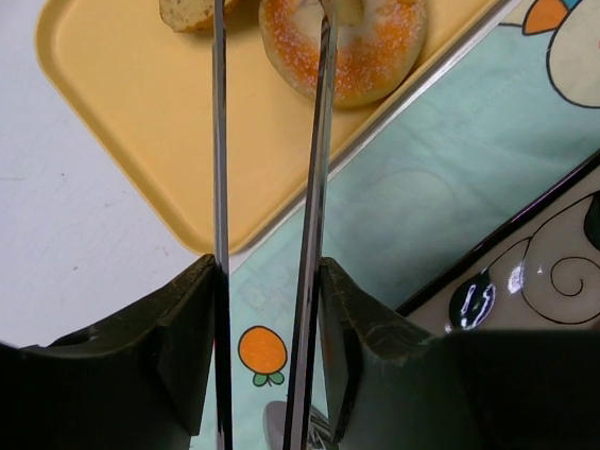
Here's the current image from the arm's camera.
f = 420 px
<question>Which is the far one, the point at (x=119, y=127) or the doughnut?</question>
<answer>The point at (x=119, y=127)</answer>
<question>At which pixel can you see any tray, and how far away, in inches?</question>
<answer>(x=132, y=99), 11 inches</answer>
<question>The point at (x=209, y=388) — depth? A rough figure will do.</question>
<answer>11 inches</answer>
